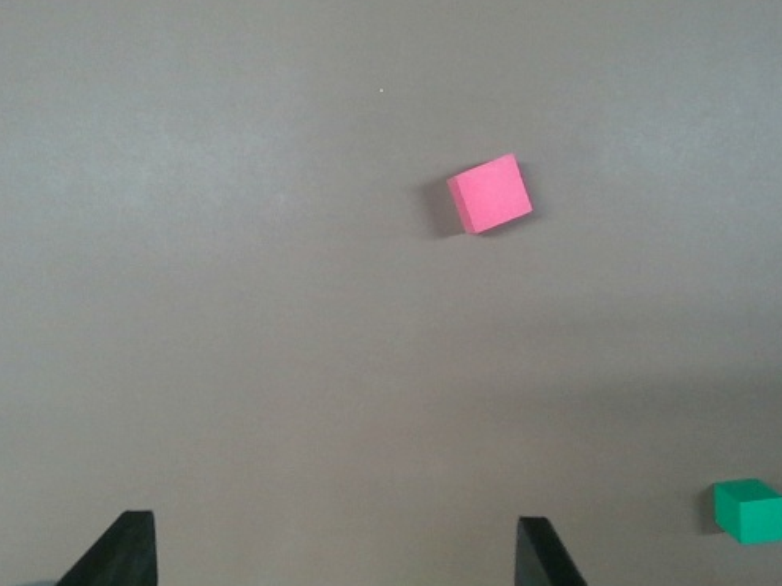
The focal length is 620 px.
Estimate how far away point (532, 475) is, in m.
0.70
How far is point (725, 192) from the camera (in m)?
0.65
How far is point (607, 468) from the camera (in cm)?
69.5
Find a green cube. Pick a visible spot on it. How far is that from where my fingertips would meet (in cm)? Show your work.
Where the fingertips would meet: at (336, 550), depth ≈ 16.4 cm
Green cube: at (747, 506), depth ≈ 65.1 cm
Ahead = object depth - fingertip depth = 65.1 - 16.4 = 48.7 cm
Right of the fingertips ≈ 40.9 cm
Down from the fingertips ≈ 13.8 cm
Distance = √(ahead² + right² + down²) = √(48.7² + 40.9² + 13.8²) = 65.1 cm
